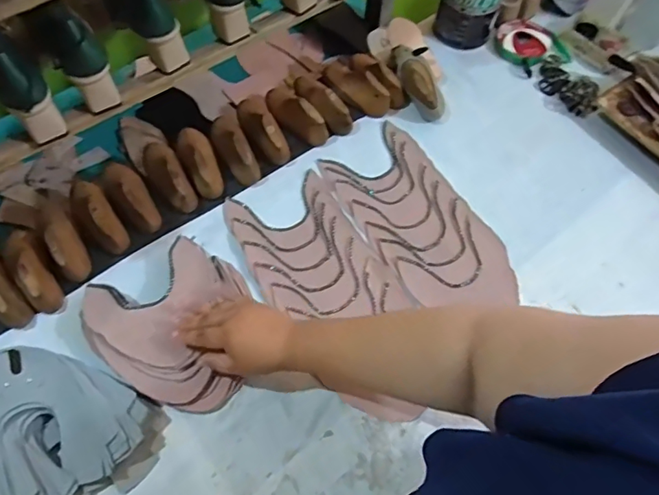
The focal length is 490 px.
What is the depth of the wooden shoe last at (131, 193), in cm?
72.9
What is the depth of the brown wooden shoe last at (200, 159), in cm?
76.3
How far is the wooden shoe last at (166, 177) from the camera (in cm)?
75.1
